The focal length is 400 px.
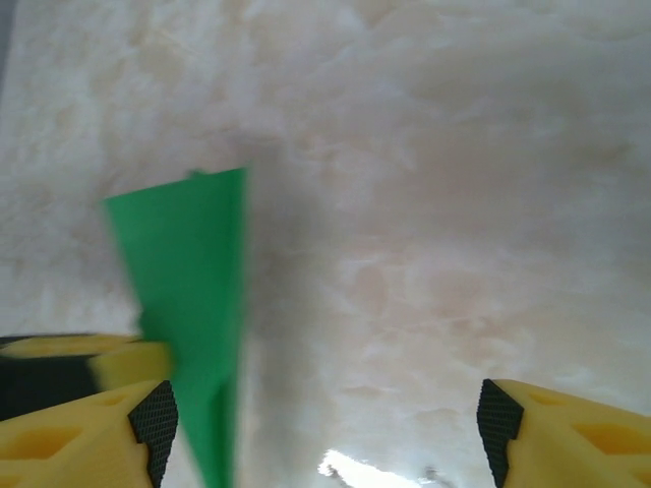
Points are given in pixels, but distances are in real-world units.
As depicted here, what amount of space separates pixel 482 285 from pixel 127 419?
0.148 metres

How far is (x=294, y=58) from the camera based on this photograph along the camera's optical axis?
0.835ft

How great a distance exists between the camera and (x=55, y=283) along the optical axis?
0.406 meters

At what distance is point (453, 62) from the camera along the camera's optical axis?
195 mm

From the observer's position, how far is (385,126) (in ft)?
0.697

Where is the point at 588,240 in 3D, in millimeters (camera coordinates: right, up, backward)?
(103, 3, -156)

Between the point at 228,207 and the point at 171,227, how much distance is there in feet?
0.097

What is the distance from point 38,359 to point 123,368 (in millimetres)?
30

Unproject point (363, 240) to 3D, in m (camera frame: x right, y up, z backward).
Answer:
(0.020, 0.004, -0.212)

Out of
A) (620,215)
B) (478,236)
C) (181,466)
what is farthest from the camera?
(181,466)

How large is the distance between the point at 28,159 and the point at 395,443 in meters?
0.533

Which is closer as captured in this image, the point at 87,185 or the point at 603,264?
the point at 603,264

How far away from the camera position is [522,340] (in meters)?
0.165

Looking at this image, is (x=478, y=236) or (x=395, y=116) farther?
(x=395, y=116)

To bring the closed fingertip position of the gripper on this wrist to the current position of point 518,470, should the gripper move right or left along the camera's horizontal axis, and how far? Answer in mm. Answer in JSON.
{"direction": "right", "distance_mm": 36}

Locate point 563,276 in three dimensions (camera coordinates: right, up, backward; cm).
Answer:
(9.5, -1.1, -15.9)

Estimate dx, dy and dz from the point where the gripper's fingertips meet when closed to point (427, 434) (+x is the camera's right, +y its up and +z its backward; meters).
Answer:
(0.046, -0.050, -0.088)

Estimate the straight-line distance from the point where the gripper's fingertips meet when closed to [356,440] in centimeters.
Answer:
12.5

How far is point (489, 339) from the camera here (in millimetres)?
172

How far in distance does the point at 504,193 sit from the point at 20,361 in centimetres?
20.6

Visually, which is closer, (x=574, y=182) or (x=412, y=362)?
(x=574, y=182)

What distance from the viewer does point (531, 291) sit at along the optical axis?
0.165m

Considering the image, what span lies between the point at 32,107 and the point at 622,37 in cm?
60.1

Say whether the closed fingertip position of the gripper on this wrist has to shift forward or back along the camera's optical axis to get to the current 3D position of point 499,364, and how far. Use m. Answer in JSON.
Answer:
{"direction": "forward", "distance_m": 0.075}

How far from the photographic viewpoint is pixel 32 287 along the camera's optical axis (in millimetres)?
436

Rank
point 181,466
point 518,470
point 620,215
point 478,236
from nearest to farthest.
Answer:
1. point 518,470
2. point 620,215
3. point 478,236
4. point 181,466

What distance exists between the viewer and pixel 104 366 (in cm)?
15.9
